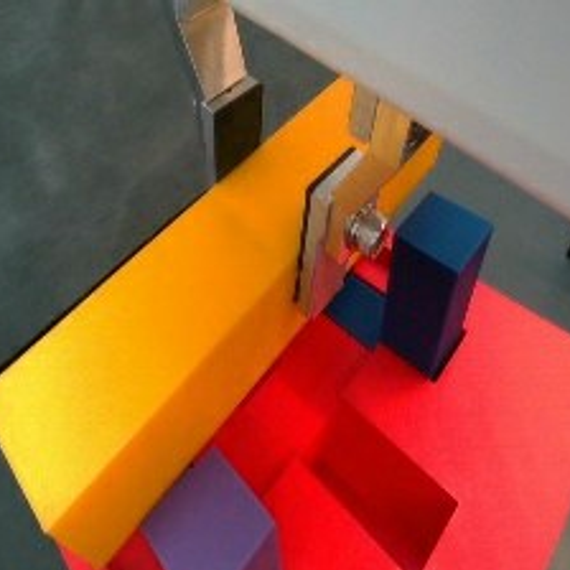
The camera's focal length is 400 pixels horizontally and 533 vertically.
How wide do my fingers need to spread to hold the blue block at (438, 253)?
Somewhere near 3.7cm.

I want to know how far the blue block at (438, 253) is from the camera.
Estimated at 16.3cm.

